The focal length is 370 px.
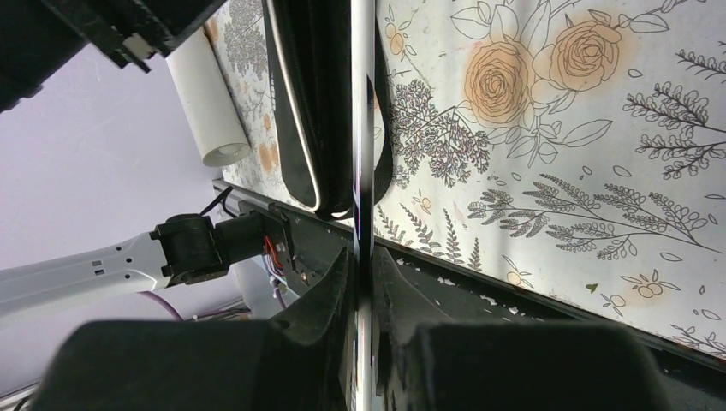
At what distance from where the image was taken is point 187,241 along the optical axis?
463 millimetres

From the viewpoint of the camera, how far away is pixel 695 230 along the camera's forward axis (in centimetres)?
13.1

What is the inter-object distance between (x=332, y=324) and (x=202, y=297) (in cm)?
83.9

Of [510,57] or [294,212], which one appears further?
[294,212]

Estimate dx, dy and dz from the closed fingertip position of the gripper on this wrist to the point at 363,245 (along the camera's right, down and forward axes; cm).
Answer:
(0.0, -0.6, -2.0)

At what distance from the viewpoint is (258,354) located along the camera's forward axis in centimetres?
3.1

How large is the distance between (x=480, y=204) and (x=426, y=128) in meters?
0.06

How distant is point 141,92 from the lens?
0.69m

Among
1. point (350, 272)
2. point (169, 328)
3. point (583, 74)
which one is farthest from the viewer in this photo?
point (583, 74)

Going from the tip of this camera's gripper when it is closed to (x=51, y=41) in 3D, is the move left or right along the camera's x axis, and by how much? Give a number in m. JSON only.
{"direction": "left", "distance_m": 0.129}

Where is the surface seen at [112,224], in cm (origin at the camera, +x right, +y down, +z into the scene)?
(-48.7, 2.9, 70.3)

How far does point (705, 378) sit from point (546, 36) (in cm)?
15.0

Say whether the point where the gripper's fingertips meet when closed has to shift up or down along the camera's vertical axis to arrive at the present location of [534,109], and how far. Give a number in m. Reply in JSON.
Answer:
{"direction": "up", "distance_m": 0.064}

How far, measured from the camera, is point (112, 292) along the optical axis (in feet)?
1.32

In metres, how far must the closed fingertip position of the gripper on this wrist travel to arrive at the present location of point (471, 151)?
0.10

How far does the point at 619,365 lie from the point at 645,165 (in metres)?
0.14

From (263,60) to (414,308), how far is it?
38.6 centimetres

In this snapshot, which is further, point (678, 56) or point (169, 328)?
point (678, 56)

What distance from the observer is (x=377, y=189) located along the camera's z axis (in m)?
0.29

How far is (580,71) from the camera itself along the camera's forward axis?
0.15 metres

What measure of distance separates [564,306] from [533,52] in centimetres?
12.2

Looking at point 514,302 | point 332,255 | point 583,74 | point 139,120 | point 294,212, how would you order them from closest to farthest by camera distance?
1. point 583,74
2. point 514,302
3. point 332,255
4. point 294,212
5. point 139,120

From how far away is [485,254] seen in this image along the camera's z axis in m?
0.22

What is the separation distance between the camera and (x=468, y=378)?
30 mm

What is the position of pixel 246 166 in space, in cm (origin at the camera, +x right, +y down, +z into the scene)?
(-18.0, -6.5, 55.6)

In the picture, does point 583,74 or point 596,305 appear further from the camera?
point 596,305

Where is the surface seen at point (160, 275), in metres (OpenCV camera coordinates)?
(-0.241, 0.077, 0.430)
